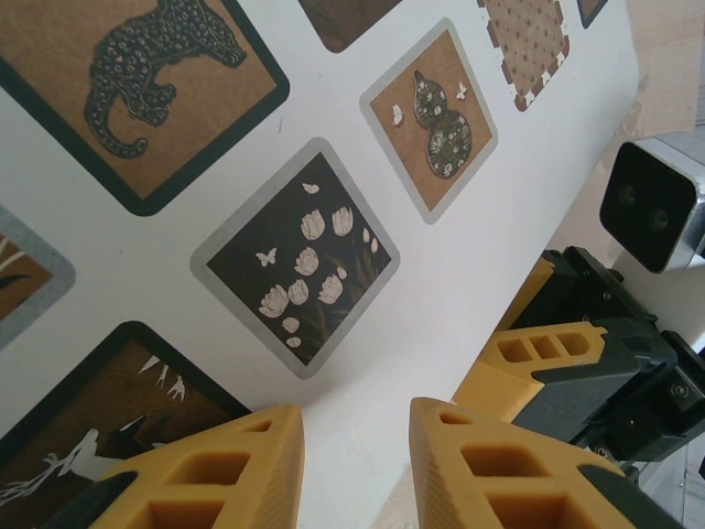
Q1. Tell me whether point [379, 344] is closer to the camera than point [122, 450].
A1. No

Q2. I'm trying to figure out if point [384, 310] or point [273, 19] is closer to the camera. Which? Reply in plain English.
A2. Point [273, 19] is closer to the camera.

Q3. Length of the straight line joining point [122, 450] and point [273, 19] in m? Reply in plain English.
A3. It comes to 0.08 m.

